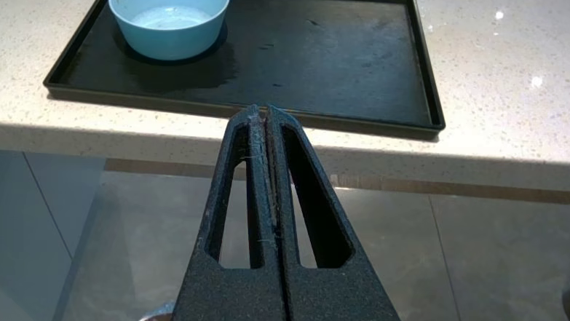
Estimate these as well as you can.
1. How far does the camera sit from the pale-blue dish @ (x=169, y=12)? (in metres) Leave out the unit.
0.509
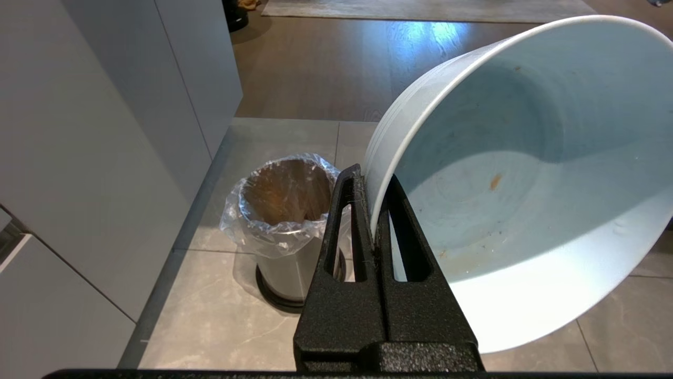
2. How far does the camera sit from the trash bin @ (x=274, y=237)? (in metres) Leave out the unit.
0.601
